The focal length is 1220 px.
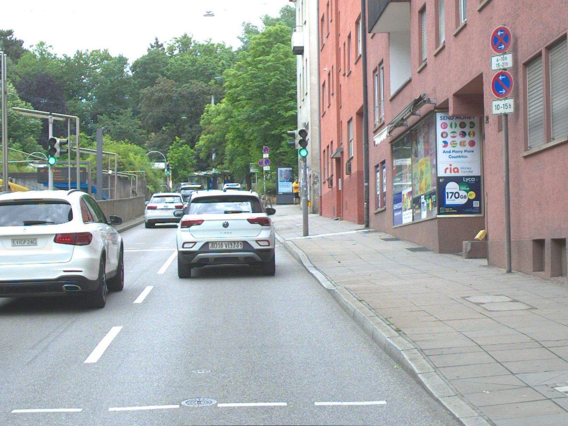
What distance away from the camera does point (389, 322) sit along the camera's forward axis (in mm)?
13241

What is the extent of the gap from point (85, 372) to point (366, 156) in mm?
30095

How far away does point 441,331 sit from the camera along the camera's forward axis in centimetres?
1223

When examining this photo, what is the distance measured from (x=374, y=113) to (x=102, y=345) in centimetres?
2822

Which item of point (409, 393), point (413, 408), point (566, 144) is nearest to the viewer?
point (413, 408)

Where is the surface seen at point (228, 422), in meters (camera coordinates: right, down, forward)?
(-0.38, 1.44, 8.40)

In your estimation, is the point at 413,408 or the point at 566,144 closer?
the point at 413,408

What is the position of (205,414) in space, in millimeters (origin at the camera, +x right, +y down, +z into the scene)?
(-570, 1445, 8791)

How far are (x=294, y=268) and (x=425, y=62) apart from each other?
6351 mm

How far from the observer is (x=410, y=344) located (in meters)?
11.4

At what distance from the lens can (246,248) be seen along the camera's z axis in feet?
68.3

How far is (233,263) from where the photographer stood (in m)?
20.9

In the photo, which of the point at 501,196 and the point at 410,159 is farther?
the point at 410,159

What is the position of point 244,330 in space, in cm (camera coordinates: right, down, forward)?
(-45, 133, 1389)

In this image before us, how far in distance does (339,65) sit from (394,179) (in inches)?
669

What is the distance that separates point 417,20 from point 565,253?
48.2ft

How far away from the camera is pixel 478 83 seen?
860 inches

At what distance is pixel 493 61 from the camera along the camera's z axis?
20466 millimetres

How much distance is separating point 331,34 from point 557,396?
152 feet

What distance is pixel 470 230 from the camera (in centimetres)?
2487

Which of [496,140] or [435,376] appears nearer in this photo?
[435,376]

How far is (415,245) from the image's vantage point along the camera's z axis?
2794 centimetres

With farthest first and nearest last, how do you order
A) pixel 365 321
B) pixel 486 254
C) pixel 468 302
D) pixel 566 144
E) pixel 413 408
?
pixel 486 254, pixel 566 144, pixel 468 302, pixel 365 321, pixel 413 408
